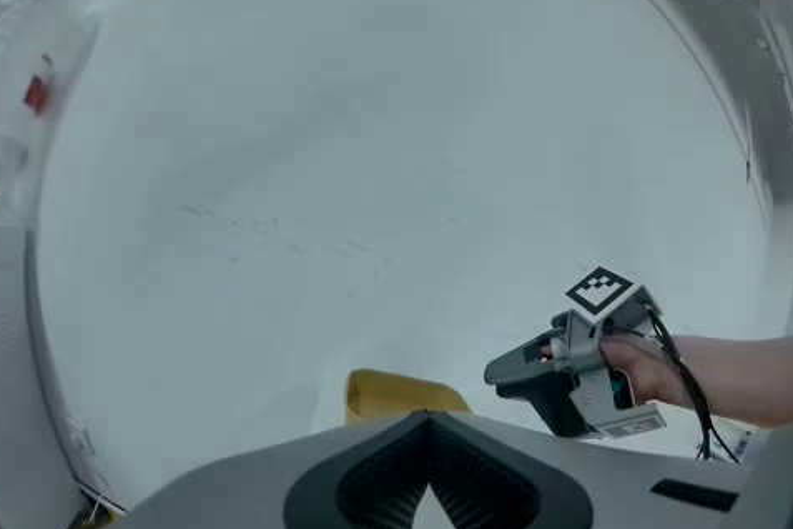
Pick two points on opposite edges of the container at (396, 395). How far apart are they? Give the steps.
Physical span ≈ 17.6 cm
Opposite edges: (344, 396), (461, 396)
Span in the image = 461 - 344 = 117 px
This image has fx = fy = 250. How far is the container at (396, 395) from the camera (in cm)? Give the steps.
Distance from the camera = focal length * physical span / span in the image = 250 * 17.6 / 117 = 37.6 cm
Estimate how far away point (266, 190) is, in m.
0.302
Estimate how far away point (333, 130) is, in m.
0.308
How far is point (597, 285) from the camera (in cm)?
23.3
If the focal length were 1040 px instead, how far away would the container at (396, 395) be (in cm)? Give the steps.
Distance from the camera = focal length * physical span / span in the image = 1040 * 17.6 / 117 = 156.4 cm
